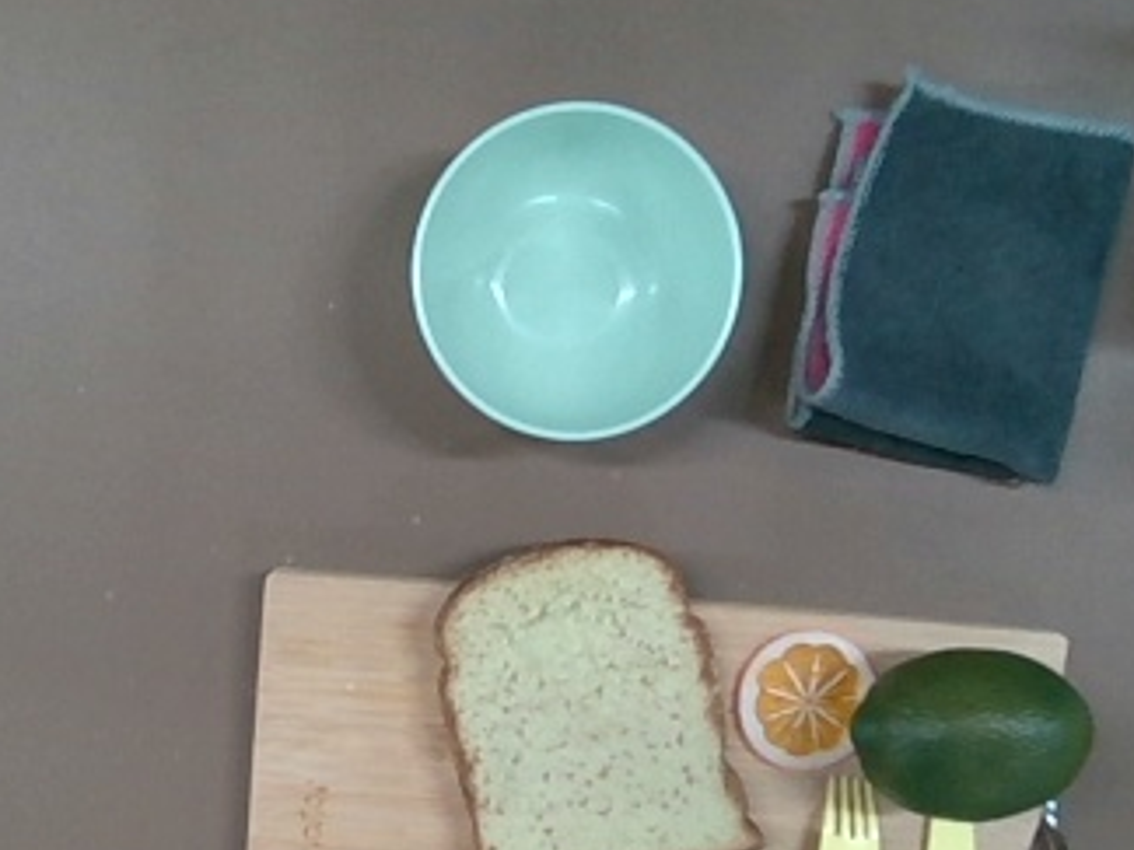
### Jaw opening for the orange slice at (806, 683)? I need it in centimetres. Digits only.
4.9

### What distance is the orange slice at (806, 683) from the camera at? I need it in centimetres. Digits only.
55.0

